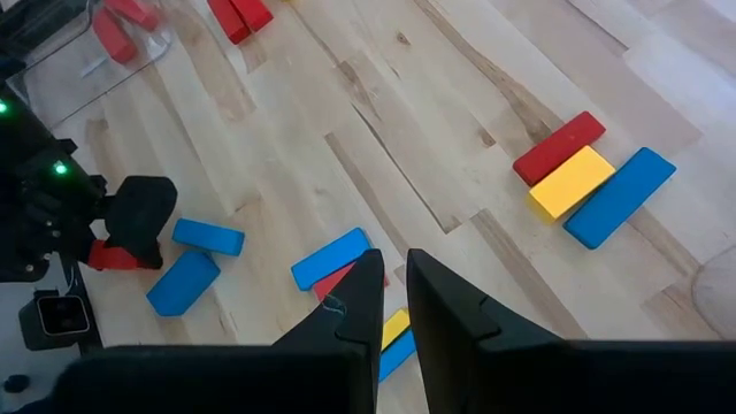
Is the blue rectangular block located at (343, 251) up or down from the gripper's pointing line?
down

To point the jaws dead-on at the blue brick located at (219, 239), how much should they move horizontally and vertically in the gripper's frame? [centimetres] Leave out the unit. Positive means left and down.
+16, +11

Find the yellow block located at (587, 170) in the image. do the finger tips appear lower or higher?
lower

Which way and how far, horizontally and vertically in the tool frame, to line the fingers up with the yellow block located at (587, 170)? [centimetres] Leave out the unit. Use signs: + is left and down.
-16, +2

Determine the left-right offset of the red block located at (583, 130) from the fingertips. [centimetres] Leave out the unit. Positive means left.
-17

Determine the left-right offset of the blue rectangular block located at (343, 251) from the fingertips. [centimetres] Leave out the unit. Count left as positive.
+3

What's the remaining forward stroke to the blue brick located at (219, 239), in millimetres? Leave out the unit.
242

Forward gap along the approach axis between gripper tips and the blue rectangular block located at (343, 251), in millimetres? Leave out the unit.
206

